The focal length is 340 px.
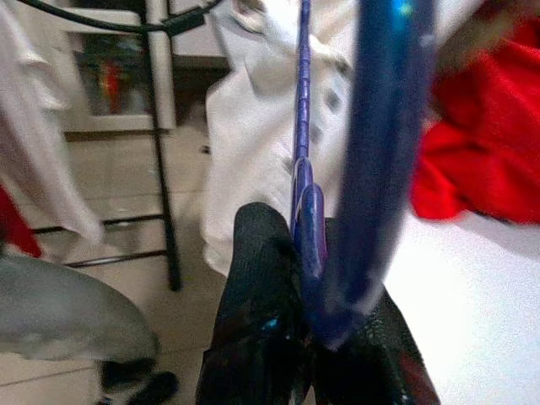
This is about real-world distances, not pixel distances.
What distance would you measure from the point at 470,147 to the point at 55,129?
0.623m

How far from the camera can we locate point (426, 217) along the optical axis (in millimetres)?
282

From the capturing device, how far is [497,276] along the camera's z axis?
10.17 inches

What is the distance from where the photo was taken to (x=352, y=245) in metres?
0.067

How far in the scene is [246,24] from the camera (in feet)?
1.578

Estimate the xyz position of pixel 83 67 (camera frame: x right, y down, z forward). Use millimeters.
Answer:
(-608, -434, 1126)

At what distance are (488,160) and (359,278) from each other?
275 mm

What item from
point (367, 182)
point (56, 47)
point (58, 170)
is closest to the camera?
point (367, 182)

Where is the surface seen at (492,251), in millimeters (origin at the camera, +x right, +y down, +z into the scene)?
(178, 40, 273)

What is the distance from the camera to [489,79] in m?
0.281

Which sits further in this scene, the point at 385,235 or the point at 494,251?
the point at 494,251

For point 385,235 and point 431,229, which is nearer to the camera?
point 385,235

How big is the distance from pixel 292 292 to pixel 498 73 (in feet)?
0.997

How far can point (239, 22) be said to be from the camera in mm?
493

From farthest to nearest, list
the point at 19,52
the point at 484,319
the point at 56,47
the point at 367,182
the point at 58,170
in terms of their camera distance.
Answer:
the point at 56,47 > the point at 58,170 > the point at 19,52 > the point at 484,319 > the point at 367,182

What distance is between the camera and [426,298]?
0.778 ft

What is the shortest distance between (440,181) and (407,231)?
0.054 metres

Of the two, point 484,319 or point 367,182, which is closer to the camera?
point 367,182

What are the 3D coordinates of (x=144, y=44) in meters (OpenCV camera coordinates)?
(-0.223, -0.279, 0.613)

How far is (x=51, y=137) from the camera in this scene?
1.924 ft

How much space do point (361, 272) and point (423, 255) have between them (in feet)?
0.728

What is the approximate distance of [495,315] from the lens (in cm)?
23.6

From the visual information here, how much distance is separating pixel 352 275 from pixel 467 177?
0.882 ft
